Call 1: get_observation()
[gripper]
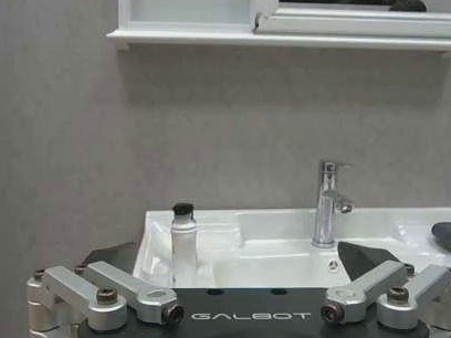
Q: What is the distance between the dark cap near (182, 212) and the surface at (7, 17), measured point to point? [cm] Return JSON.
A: {"answer_cm": 65.9}
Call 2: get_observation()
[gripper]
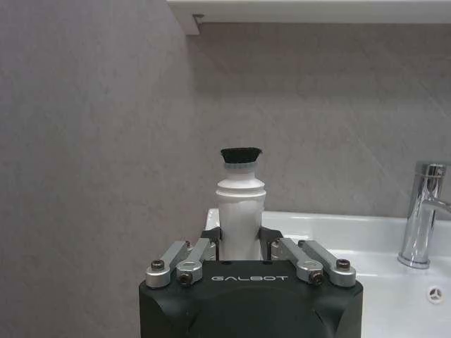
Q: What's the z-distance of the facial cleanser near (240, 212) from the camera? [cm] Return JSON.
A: {"answer_cm": 20.6}
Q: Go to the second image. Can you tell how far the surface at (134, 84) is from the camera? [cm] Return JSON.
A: {"answer_cm": 60.7}
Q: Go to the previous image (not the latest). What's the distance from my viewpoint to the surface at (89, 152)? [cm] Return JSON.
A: {"answer_cm": 98.6}
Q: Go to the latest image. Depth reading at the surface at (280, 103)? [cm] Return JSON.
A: {"answer_cm": 57.7}
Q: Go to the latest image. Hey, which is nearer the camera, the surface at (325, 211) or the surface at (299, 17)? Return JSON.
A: {"answer": "surface at (299, 17)"}
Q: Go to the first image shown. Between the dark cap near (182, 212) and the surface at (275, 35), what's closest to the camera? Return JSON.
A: {"answer": "dark cap near (182, 212)"}
